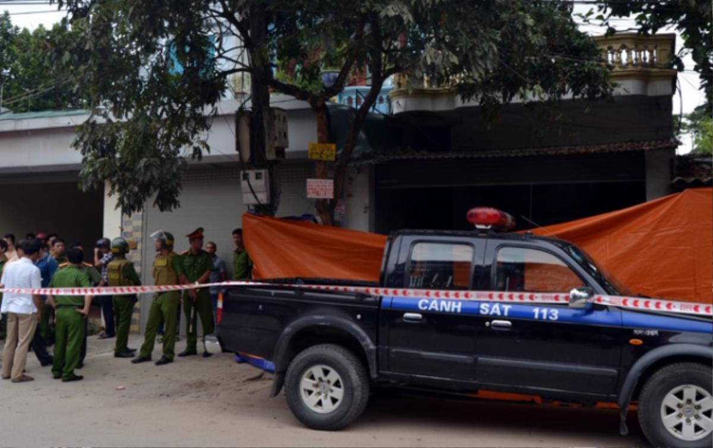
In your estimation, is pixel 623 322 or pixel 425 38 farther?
pixel 425 38

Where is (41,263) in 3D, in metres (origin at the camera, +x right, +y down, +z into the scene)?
(-4.86, 0.61, 11.49)

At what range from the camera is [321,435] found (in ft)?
22.0

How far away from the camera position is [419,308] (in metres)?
6.72

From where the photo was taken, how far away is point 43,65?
10.3 metres

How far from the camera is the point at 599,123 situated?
12.7 meters

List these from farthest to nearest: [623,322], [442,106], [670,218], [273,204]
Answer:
1. [442,106]
2. [273,204]
3. [670,218]
4. [623,322]

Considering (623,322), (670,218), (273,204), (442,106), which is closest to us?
(623,322)

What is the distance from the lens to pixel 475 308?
21.5ft

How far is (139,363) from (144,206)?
13.0ft

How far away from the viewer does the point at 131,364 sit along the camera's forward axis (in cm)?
1059

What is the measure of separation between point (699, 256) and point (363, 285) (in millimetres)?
3666

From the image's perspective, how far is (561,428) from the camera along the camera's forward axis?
7035 millimetres

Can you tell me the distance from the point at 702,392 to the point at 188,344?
747cm

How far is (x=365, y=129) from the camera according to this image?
12.2 metres

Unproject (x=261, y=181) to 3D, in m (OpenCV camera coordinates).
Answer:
(-1.31, -0.58, 10.30)

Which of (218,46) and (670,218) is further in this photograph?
(218,46)

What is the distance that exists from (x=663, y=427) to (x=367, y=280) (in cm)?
386

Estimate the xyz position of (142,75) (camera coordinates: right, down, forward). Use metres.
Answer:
(-3.01, -2.09, 10.45)

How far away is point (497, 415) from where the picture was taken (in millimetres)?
7543

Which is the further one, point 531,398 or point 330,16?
point 330,16

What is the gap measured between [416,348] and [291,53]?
5561 millimetres

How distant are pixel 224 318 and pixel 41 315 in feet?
15.5
